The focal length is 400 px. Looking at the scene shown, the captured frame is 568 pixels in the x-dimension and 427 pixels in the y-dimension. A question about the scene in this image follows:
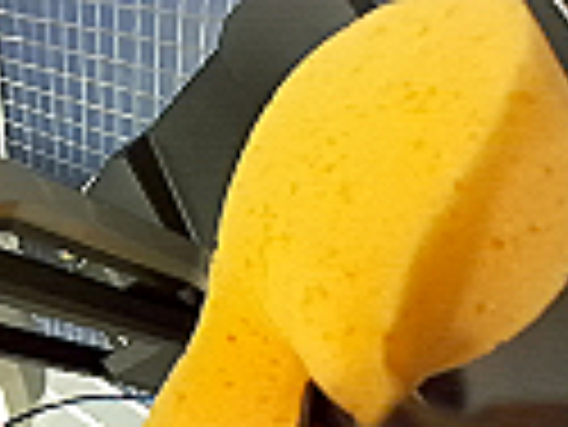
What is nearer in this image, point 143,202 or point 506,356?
point 506,356

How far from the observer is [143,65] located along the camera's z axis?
0.790 m

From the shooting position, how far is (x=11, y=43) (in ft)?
3.134

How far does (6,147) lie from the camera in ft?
3.569

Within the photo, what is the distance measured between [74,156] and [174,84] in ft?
1.243

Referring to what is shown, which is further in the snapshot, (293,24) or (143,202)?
(143,202)

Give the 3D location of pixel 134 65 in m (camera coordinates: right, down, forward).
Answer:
(-0.303, -0.298, 0.799)

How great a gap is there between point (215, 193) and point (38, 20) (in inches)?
29.82

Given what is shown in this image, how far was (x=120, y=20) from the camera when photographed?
0.782m

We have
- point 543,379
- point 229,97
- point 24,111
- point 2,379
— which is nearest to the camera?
point 543,379

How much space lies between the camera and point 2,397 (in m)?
0.550

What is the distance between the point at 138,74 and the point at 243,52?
50.0 centimetres

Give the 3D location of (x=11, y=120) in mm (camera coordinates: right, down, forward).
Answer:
(-722, -247, 1041)

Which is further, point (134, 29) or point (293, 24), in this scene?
point (134, 29)

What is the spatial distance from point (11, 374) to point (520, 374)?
2.061 ft

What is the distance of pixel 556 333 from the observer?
27.8 centimetres

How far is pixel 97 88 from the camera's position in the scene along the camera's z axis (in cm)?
86.4

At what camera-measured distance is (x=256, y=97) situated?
1.286ft

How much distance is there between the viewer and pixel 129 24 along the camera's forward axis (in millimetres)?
776

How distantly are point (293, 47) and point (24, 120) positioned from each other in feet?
3.123

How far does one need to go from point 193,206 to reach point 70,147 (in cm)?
64.2

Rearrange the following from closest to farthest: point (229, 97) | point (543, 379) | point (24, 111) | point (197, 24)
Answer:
1. point (543, 379)
2. point (229, 97)
3. point (197, 24)
4. point (24, 111)

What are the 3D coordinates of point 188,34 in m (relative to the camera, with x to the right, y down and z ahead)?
(-0.173, -0.326, 0.721)
